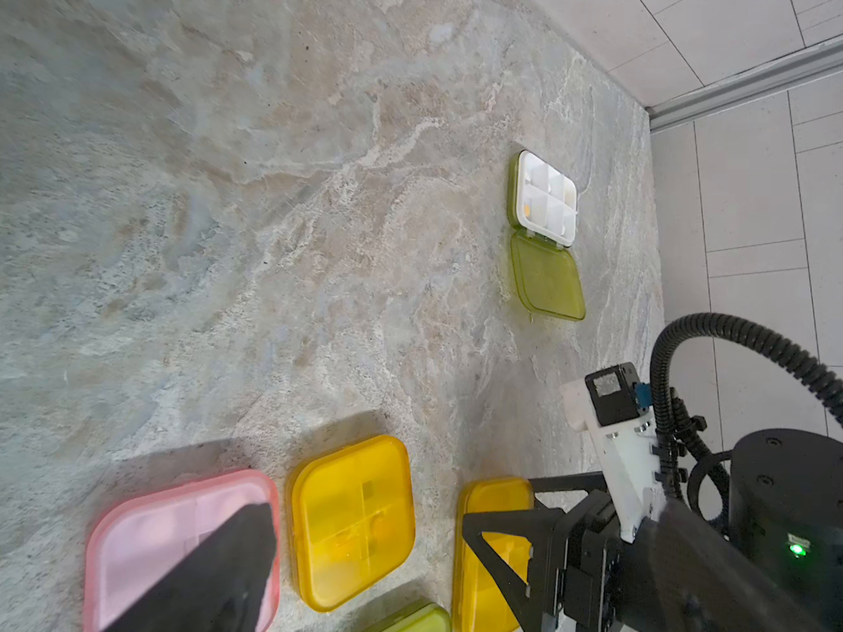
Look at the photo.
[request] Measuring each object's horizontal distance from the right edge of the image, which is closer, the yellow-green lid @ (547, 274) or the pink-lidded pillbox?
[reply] The yellow-green lid.
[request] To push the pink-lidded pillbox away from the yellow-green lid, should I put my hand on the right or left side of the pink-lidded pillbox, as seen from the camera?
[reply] Right.
